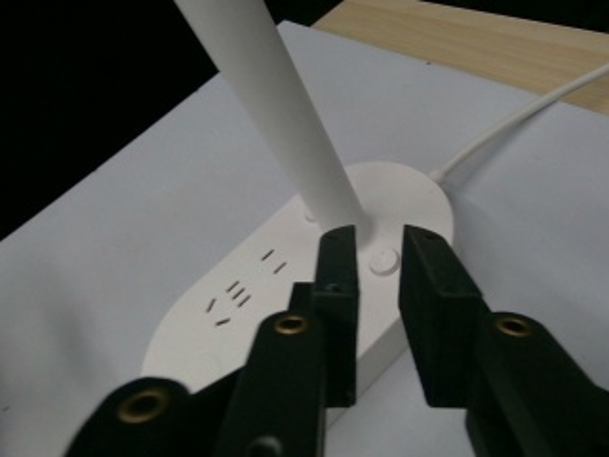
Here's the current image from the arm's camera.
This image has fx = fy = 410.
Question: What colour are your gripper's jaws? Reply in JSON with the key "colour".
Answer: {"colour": "black"}

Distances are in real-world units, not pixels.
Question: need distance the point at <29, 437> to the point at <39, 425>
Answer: About 0.7 cm

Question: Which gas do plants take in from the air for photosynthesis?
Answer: Carbon dioxide

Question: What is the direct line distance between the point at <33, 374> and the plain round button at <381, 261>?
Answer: About 25.0 cm

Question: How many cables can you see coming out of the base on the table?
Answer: Just one

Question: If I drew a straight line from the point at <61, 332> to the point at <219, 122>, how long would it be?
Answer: About 20.7 cm

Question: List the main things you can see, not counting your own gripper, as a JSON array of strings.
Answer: ["white rounded base with socket slots and a button", "white post", "white cable", "pale tabletop or sheet", "light wood surface"]

